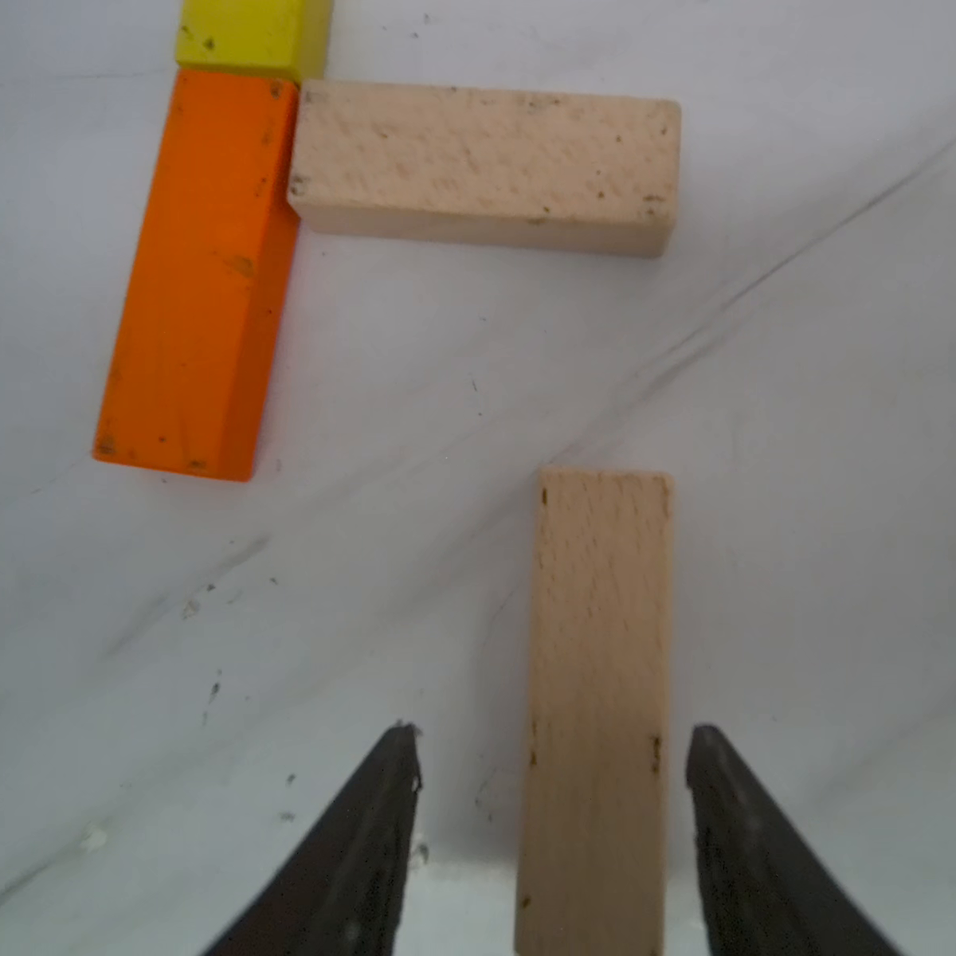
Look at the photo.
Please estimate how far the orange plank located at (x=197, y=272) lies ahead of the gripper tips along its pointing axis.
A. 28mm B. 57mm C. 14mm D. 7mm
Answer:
B
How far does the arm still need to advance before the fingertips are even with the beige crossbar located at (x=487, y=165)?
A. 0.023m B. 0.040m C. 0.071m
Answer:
C
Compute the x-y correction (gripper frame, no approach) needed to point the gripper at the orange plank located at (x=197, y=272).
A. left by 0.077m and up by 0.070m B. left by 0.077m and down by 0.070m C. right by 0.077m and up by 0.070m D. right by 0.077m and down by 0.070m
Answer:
A
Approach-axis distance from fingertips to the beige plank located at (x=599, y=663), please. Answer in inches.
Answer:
0.5in.
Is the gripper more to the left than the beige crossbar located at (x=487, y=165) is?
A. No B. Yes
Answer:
A
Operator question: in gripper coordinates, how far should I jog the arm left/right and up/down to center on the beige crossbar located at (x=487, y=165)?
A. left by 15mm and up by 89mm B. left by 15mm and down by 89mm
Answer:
A
